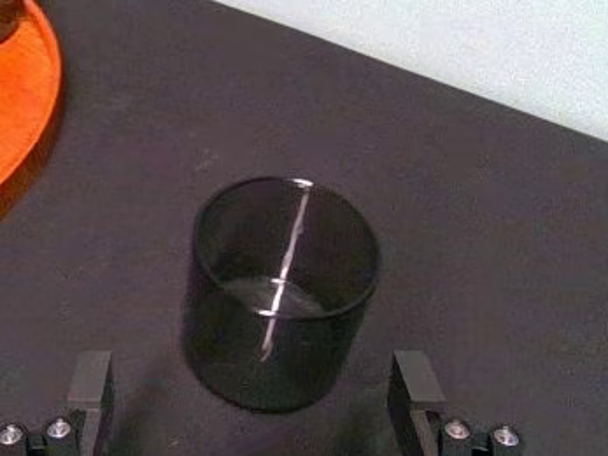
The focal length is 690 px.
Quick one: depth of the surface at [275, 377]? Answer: 9.4 inches.
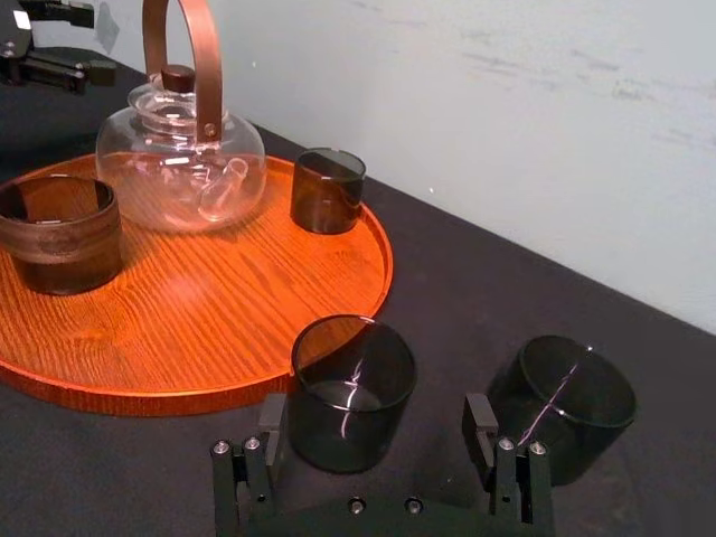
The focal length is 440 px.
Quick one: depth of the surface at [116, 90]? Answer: 25.2 inches.
